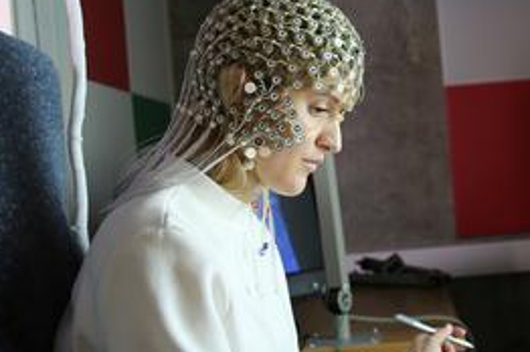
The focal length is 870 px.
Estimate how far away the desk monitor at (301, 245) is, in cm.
260.9
